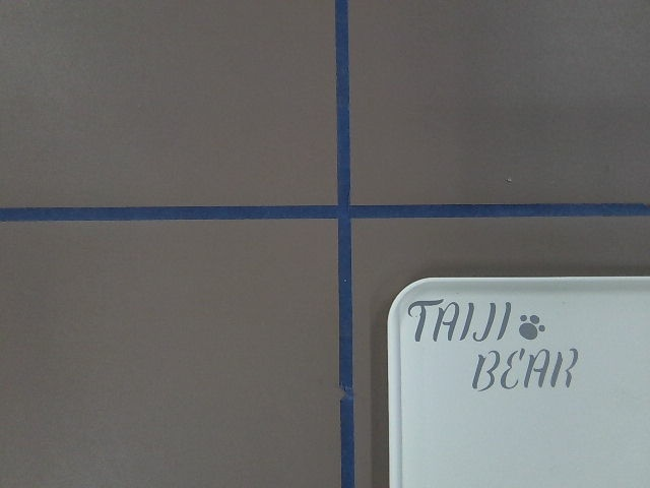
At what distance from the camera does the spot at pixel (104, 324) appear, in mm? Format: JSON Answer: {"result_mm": 352}
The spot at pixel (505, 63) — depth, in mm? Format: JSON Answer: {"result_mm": 367}
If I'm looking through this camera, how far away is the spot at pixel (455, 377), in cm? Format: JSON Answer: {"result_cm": 35.4}
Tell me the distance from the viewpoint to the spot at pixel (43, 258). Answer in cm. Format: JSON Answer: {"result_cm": 35.3}
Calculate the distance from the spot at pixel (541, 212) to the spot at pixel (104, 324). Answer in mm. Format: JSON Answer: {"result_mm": 343}
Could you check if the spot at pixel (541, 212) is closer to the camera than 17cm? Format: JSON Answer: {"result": false}
